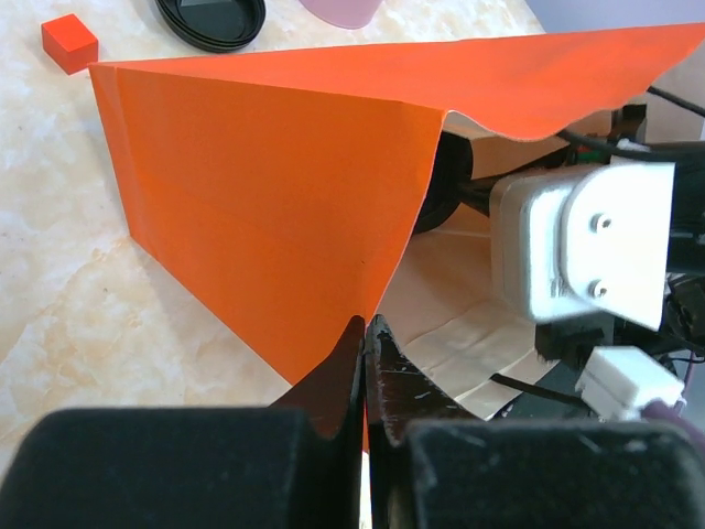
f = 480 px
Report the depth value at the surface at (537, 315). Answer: Approximately 13.6 cm.
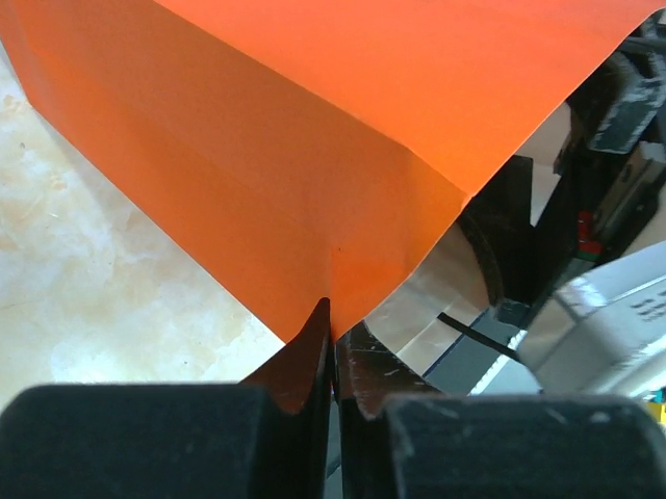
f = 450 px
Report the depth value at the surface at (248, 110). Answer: Approximately 11.5 cm.
